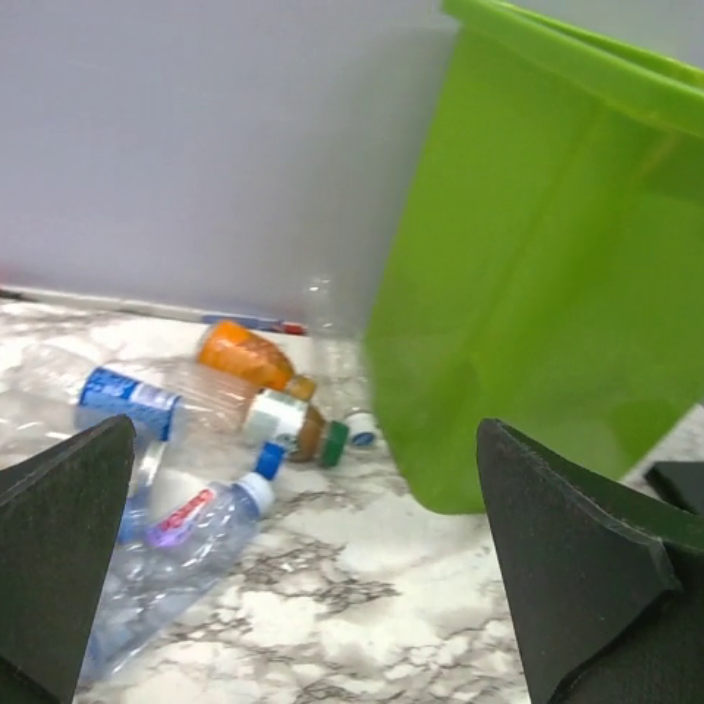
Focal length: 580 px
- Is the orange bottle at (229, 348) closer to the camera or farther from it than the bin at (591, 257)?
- farther
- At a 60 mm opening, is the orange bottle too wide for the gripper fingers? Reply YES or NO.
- NO
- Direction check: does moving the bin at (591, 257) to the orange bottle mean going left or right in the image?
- left
